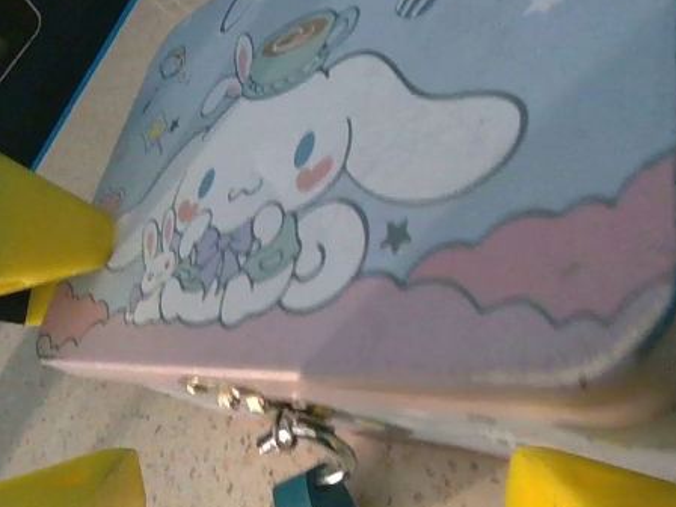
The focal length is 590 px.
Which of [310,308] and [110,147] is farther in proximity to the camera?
[110,147]

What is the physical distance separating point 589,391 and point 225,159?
0.324 ft

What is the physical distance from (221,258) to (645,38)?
3.23 inches

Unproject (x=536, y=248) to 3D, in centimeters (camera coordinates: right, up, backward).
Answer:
(2.4, 0.1, -7.3)

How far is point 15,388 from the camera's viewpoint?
37.2 cm

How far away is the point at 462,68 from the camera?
0.316 feet

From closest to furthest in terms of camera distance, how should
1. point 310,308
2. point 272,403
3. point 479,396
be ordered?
point 479,396
point 310,308
point 272,403

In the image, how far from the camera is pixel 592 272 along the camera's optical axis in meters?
0.066

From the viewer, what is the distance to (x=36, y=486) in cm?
7.6

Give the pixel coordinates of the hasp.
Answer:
(284, 421)

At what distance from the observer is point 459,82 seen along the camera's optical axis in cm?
9.6

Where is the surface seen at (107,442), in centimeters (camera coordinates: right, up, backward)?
(-10.6, -8.7, -26.5)

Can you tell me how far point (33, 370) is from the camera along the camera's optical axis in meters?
0.366

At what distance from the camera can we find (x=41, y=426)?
32.3 cm

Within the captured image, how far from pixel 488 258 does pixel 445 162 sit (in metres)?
0.020

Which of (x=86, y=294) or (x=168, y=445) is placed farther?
(x=168, y=445)

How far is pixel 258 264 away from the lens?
110mm

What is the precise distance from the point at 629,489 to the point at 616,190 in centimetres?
3.8
